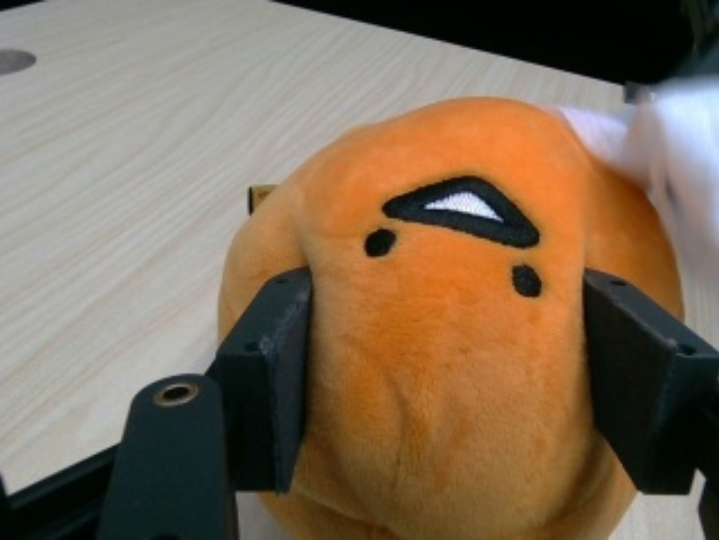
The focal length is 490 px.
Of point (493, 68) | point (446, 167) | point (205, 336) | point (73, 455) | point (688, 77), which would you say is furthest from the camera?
point (493, 68)

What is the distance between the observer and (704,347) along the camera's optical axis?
2.57 inches

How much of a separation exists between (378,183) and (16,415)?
0.149 meters

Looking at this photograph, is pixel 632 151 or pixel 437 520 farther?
pixel 632 151

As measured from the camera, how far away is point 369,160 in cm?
9.8

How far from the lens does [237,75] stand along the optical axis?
36.7 centimetres

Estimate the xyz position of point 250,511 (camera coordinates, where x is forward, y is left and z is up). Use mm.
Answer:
(141, 31, -68)

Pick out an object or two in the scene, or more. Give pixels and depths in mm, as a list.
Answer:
- toy [452,327]: 79 mm

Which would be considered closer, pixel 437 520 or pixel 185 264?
pixel 437 520

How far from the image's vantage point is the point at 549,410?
0.251ft

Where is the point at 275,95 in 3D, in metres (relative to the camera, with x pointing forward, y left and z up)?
(0.347, 0.058, 0.122)

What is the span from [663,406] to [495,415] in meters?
0.024

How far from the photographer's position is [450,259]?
0.278 ft

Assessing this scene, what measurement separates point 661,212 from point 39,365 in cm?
20.0

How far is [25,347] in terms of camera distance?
7.33 inches

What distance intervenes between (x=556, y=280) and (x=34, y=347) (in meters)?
0.185

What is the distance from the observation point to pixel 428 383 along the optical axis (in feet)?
0.252

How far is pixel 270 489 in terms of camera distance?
0.075 meters
